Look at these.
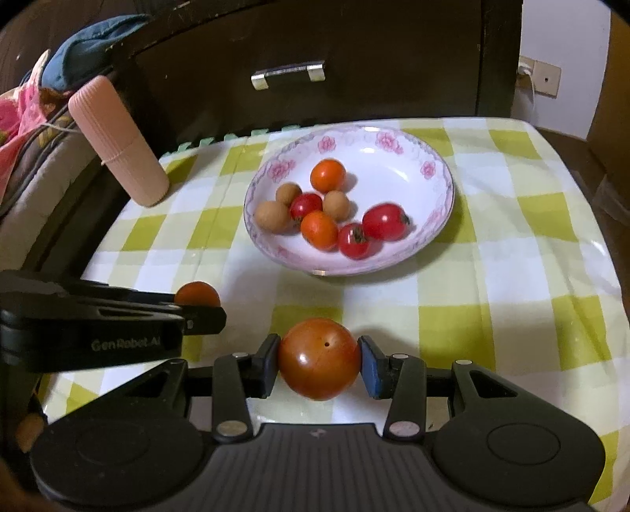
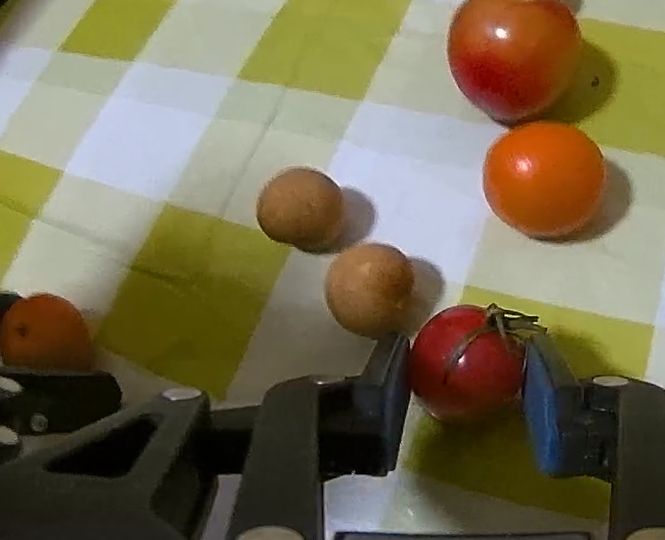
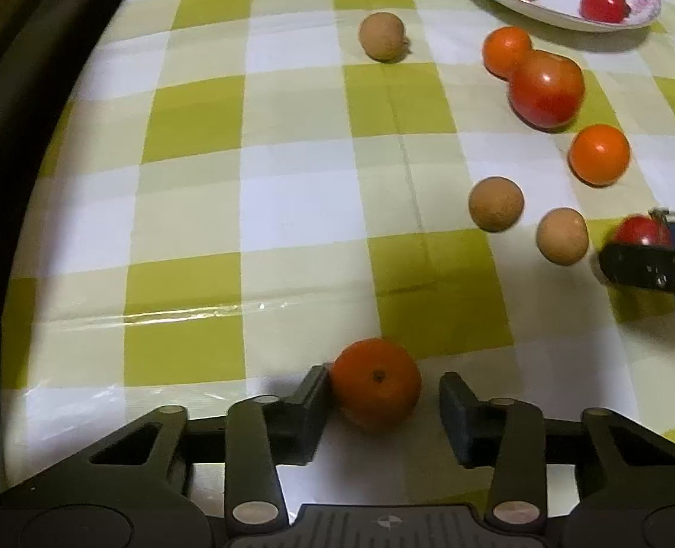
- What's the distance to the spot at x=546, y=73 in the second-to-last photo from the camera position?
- Approx. 18.1 cm.
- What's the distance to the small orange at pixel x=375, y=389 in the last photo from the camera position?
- Approx. 13.9 cm.
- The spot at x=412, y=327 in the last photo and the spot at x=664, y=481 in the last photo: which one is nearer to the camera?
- The spot at x=664, y=481 in the last photo.
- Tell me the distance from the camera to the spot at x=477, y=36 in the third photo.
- Approx. 24.8 cm.
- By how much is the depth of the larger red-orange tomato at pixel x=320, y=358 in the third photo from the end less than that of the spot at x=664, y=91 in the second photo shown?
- 7.7 cm.
